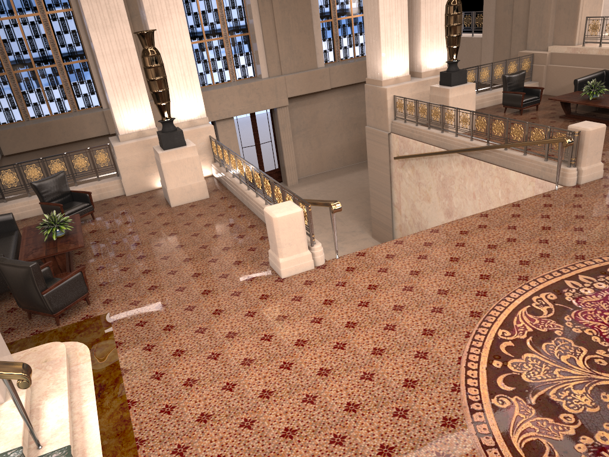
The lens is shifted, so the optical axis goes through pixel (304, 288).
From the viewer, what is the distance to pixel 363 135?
19.9 metres

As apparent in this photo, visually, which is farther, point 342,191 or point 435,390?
point 342,191

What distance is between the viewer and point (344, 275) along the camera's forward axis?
6324 mm

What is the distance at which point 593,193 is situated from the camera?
7544mm

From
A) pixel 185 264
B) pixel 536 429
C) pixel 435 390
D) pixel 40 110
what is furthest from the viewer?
pixel 40 110

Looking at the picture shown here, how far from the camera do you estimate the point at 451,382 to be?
446 cm

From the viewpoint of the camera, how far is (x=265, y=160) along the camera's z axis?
18.6 metres

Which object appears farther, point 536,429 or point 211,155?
point 211,155

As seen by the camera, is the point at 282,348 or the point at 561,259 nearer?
the point at 282,348

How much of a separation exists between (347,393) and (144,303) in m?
3.03

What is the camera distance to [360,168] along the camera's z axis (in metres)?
19.6

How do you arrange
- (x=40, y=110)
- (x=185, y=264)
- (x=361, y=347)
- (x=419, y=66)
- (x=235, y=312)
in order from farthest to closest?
(x=40, y=110) → (x=419, y=66) → (x=185, y=264) → (x=235, y=312) → (x=361, y=347)

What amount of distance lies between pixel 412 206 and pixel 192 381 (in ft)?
27.5

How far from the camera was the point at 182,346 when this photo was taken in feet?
17.8

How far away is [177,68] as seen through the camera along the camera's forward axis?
9.89 meters

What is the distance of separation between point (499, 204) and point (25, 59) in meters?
13.7

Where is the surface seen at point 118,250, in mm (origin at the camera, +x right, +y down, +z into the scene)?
(-2801, -569, 7872)

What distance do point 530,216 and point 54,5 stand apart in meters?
14.4

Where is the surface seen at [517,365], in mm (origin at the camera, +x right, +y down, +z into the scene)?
(1851, 668, 4550)

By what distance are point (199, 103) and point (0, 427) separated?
774 cm

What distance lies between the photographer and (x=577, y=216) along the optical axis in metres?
6.94

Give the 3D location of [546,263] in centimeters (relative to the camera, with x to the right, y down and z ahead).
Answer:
(277, -29, 599)

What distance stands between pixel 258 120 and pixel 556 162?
38.7 feet
